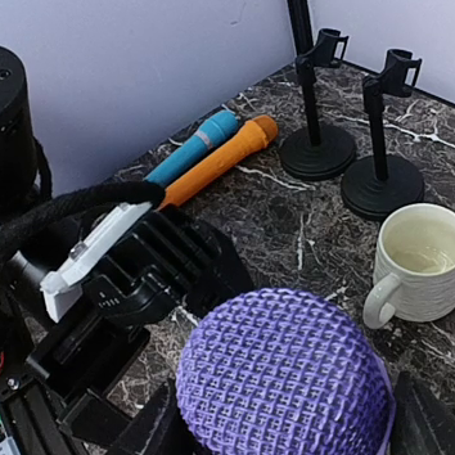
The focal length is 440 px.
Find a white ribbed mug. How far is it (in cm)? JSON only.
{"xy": [423, 247], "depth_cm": 45.6}
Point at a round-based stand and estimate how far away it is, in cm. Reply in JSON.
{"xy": [372, 197], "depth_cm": 55.1}
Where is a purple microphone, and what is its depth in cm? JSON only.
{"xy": [285, 399], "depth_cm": 7.2}
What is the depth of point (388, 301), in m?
0.432
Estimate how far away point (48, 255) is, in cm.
18.3
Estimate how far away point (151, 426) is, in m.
0.068
